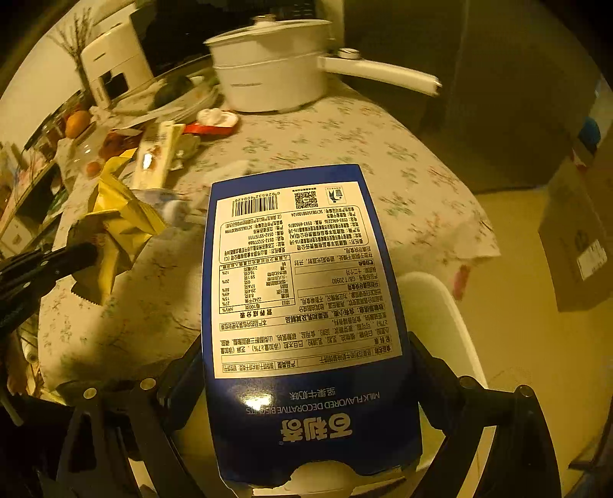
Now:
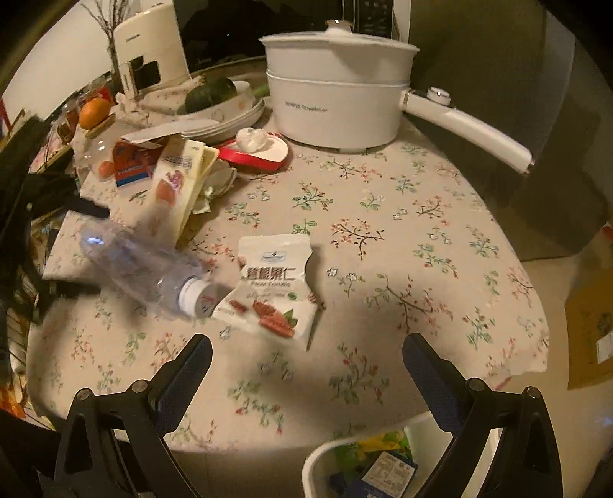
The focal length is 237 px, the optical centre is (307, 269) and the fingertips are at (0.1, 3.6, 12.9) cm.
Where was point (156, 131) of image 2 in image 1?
[136, 121]
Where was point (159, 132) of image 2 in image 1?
[139, 121]
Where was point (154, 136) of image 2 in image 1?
[137, 123]
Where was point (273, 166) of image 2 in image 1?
[226, 131]
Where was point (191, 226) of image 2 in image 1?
[169, 182]
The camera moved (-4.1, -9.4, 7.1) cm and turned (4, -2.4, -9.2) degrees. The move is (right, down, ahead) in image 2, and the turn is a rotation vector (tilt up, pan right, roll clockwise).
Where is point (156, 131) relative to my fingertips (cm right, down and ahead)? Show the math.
Match in image 1: (136, 121)
Lens distortion: too large to triangulate
Depth ≈ 19.0 cm
Right of the camera ≈ -16.8 cm
Down from the camera ≈ -15.4 cm
From the fingertips = (right, down, depth) - fingertips = (-16.8, -15.4, 19.0) - (0.1, 3.6, 12.9) = (-16.9, -19.0, 6.1) cm
Would the fingertips close on that exact spot? no
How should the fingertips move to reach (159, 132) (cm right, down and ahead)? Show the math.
Match in image 1: (139, 121)
Lens distortion: too large to triangulate
Depth ≈ 18.9 cm
Right of the camera ≈ -16.3 cm
Down from the camera ≈ -15.1 cm
From the fingertips = (right, down, depth) - fingertips = (-16.3, -15.1, 18.9) - (0.1, 3.6, 12.9) = (-16.4, -18.7, 6.0) cm
Would the fingertips close on that exact spot? no
